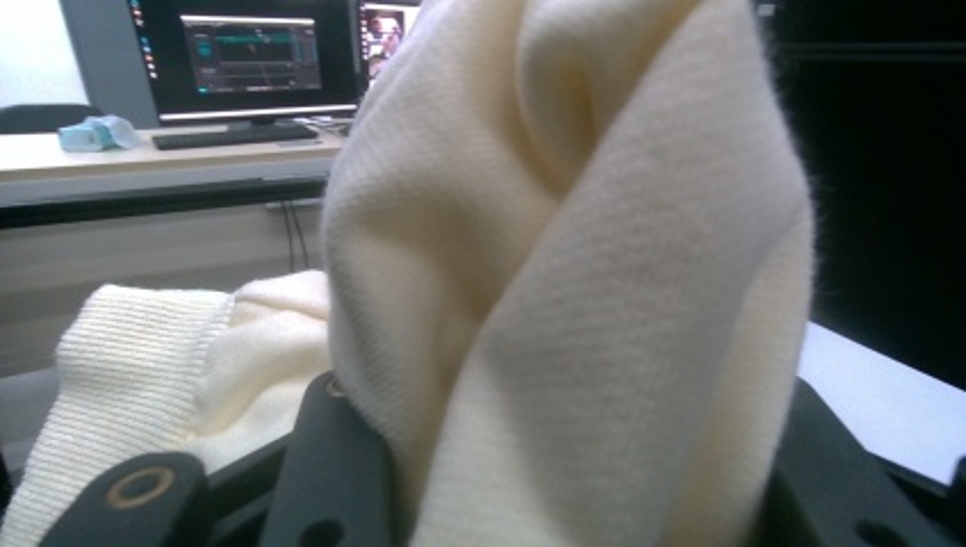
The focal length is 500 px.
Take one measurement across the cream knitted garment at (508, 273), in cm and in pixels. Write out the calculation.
True size ≈ 6.1 cm
Opposite edges: (331, 273), (809, 273)
Size in pixels = 809 - 331 = 478 px
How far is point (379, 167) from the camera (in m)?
0.065
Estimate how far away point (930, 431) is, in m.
0.484
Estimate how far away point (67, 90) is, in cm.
256.2
